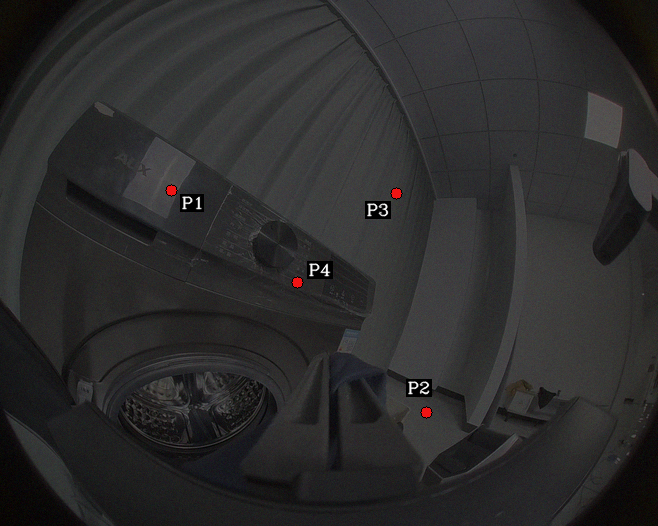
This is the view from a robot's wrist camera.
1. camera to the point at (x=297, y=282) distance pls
26 cm
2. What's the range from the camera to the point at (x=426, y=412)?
133 cm
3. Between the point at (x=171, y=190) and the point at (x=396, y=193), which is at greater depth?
The point at (x=396, y=193)
